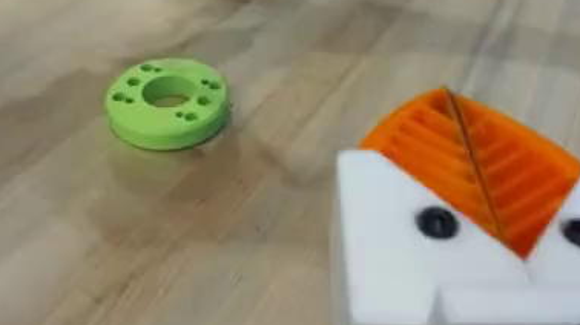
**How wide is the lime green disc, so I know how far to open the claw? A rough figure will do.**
Roughly 9 cm.

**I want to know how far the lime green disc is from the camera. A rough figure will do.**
About 40 cm.

